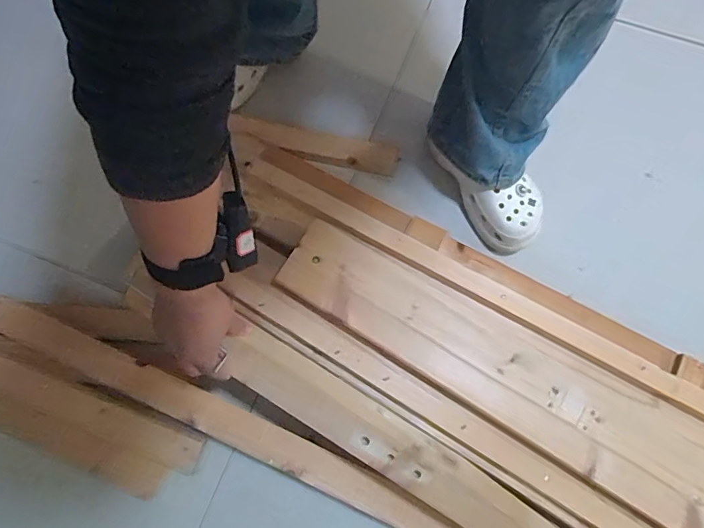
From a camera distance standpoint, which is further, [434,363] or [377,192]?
[377,192]

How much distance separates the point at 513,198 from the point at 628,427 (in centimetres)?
32.0

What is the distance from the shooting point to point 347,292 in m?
0.584

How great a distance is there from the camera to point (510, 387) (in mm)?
568

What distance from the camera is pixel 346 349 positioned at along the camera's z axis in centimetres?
57.4

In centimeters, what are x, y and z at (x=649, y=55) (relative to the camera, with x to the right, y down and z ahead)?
(63.2, -44.6, 107.6)

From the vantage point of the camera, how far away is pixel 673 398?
59.7 centimetres

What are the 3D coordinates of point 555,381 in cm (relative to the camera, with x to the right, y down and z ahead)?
(23.4, 13.6, 57.3)

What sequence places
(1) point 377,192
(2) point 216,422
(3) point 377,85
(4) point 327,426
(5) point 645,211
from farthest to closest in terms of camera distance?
(5) point 645,211
(3) point 377,85
(1) point 377,192
(2) point 216,422
(4) point 327,426

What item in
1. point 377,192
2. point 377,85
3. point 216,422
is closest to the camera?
point 216,422

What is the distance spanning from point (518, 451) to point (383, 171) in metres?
0.431

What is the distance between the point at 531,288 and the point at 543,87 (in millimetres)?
271

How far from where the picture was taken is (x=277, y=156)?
2.226 feet

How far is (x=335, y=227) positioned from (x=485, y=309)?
0.212m

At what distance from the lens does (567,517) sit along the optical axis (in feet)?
1.781

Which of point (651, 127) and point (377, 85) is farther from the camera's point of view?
point (651, 127)

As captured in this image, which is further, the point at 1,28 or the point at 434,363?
the point at 1,28

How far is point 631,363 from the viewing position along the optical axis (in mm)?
602

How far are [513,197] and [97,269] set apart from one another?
621 millimetres

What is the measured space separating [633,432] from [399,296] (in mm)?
300

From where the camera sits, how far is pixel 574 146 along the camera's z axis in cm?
114.4

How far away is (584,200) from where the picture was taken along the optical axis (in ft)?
3.714

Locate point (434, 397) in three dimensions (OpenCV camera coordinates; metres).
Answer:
(0.094, 0.154, 0.560)
